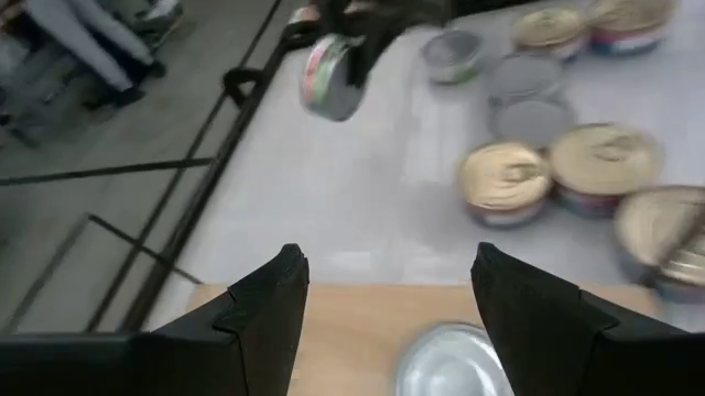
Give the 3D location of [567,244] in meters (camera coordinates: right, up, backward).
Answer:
(0.199, -0.041, -0.333)

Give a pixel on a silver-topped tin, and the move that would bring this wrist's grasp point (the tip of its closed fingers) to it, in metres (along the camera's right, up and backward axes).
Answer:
(451,361), offset (0.055, -0.091, -0.134)

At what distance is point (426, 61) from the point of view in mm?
524

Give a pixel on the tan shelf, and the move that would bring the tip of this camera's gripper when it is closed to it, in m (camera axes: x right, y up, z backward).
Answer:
[329, 329], offset (-0.033, -0.095, -0.206)

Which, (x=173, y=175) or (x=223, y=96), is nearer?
(x=173, y=175)

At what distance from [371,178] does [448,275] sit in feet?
0.55

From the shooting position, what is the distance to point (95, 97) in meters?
3.33

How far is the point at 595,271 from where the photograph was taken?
312 mm

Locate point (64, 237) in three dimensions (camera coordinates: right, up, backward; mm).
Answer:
(-1817, -222, -2197)

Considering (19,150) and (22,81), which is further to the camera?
(19,150)

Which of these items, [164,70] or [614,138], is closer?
[614,138]

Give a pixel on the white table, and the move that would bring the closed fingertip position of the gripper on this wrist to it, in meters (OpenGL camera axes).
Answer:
[353, 188], offset (-0.014, 0.036, -0.354)

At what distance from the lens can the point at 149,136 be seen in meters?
2.63

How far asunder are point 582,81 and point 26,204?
11.428 feet

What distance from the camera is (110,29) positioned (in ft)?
9.74

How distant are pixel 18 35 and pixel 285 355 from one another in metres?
4.12

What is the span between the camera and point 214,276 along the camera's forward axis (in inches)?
17.74

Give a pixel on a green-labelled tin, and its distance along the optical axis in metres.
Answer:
[329,76], 0.341 metres

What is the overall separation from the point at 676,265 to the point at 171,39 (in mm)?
4477

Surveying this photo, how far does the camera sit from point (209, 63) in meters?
3.05

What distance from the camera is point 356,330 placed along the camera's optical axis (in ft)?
1.01
